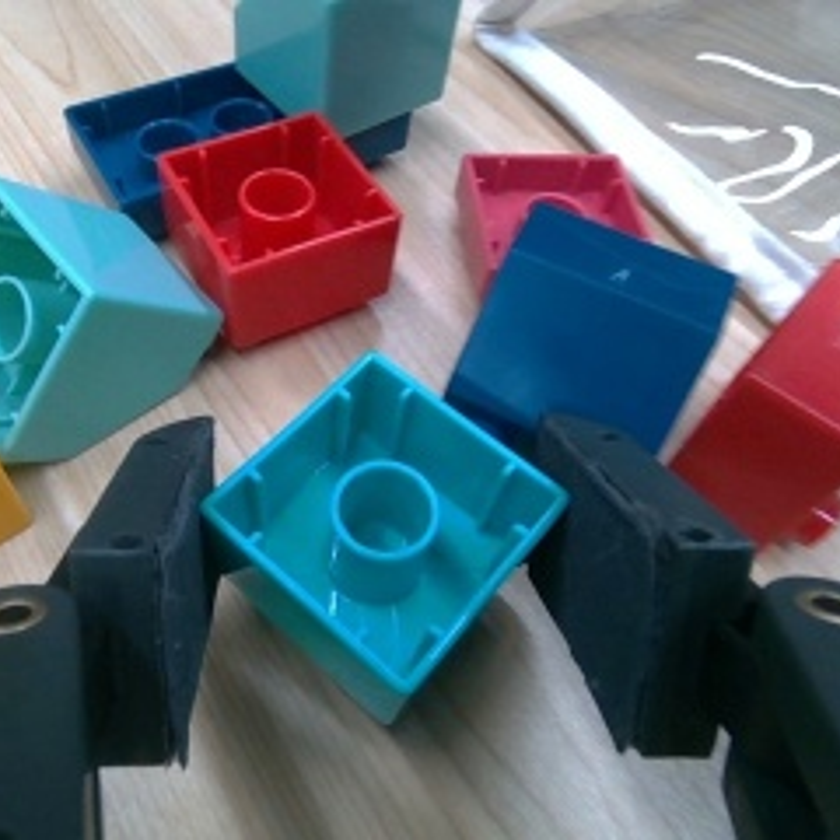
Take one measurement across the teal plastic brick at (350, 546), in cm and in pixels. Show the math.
Actual size ≈ 3.1 cm
Opposite edges: (283, 630), (457, 415)
Apparent size = √((457 - 283)² + (630 - 415)²) = 277 px
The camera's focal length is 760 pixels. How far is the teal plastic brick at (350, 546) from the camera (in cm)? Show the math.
Depth = focal length · actual size / apparent size = 760 · 3.1 / 277 = 8.5 cm
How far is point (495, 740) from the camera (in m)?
0.10
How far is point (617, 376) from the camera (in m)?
0.10
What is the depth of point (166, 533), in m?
0.07
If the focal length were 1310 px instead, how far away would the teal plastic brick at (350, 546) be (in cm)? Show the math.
Depth = focal length · actual size / apparent size = 1310 · 3.1 / 277 = 14.7 cm
